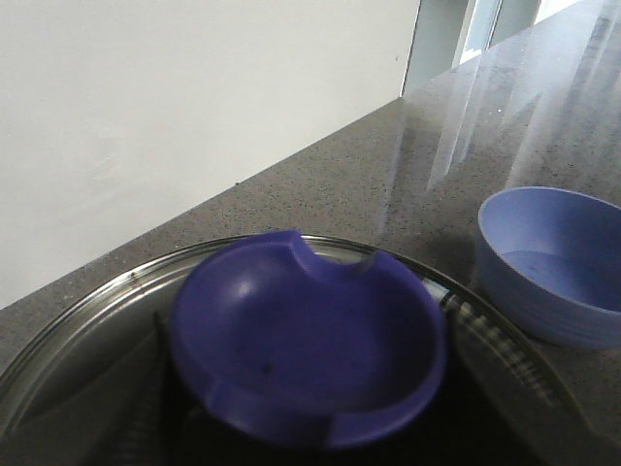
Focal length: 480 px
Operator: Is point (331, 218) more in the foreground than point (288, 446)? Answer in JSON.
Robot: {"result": false}
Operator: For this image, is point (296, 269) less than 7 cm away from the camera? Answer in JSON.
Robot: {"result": false}
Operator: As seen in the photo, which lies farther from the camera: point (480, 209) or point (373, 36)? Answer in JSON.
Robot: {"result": "point (373, 36)"}
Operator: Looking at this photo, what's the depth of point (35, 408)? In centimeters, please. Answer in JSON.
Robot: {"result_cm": 7}
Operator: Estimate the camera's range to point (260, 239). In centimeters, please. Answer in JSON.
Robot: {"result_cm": 13}
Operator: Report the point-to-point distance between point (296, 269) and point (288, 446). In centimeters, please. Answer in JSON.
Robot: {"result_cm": 5}
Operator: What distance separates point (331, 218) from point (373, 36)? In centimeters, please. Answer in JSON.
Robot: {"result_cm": 26}
